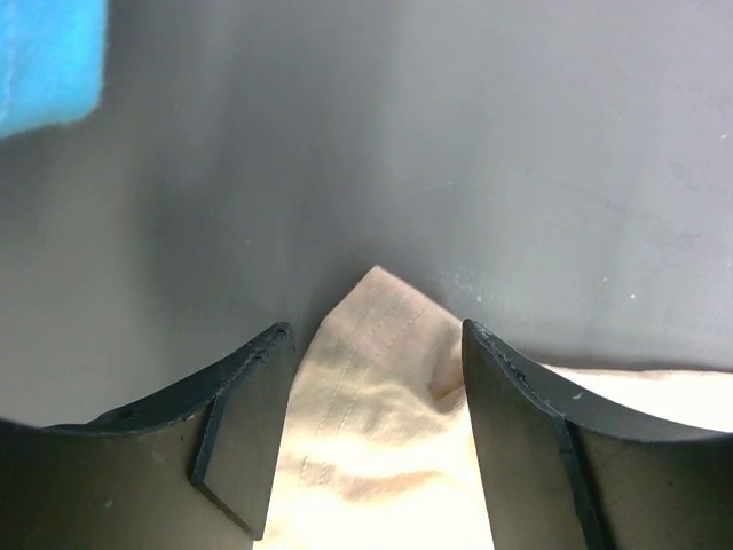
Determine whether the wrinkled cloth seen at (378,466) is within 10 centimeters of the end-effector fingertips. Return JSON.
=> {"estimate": true}
